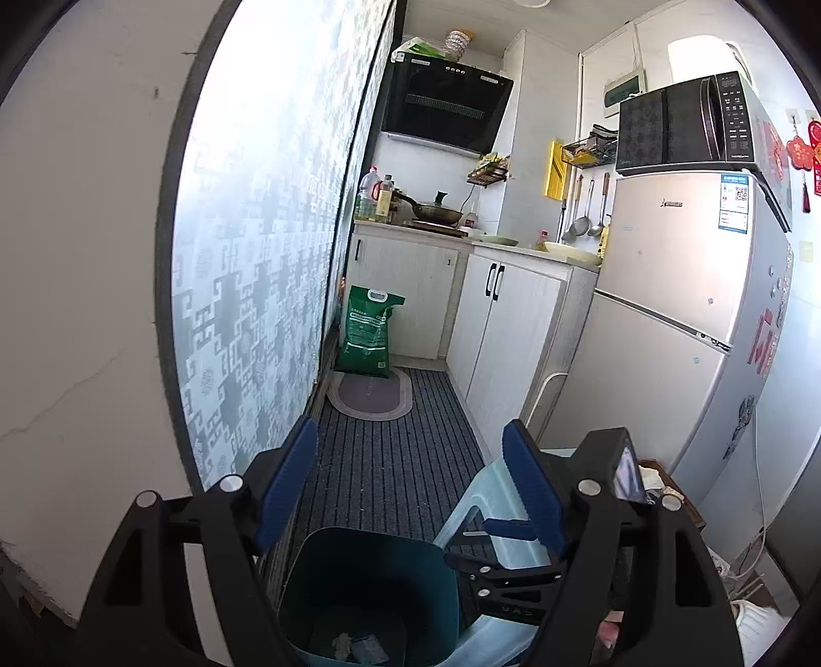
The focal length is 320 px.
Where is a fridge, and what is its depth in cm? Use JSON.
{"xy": [677, 348], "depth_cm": 40.2}
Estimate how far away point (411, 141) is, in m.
1.708
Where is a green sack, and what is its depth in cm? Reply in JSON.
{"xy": [363, 353], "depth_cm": 149.6}
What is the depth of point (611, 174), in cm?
109.7
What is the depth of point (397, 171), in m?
1.779
